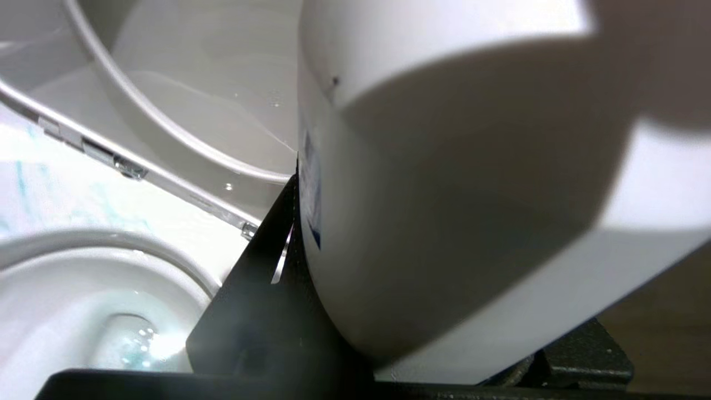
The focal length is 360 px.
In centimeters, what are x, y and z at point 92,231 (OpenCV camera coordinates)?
(-26.0, 3.1, 35.2)

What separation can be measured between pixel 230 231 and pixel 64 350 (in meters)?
0.26

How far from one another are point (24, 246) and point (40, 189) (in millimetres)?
57

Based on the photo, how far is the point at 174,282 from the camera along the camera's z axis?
42.3cm

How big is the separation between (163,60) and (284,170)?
0.13m

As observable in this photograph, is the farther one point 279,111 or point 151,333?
point 151,333

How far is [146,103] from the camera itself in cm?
28.3

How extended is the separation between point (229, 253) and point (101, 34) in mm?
230

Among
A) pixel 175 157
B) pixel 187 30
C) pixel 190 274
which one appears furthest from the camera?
pixel 190 274

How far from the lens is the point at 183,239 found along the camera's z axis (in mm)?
377

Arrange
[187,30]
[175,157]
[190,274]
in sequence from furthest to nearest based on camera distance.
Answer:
[190,274]
[175,157]
[187,30]

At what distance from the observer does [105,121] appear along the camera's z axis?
1.043 ft

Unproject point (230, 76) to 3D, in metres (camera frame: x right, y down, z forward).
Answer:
(-0.096, -0.096, 0.276)

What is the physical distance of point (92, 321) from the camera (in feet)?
1.49

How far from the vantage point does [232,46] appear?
257 millimetres

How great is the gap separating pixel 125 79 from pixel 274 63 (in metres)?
0.12

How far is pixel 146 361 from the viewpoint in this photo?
18.54 inches

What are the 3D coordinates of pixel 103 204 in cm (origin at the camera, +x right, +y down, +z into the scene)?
(-25.2, 0.5, 35.7)

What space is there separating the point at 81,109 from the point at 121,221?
0.366ft

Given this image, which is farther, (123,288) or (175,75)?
(123,288)

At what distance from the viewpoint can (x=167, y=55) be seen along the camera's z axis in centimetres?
27.2

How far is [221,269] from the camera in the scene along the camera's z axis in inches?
15.11

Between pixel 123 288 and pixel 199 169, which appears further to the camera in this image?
pixel 123 288
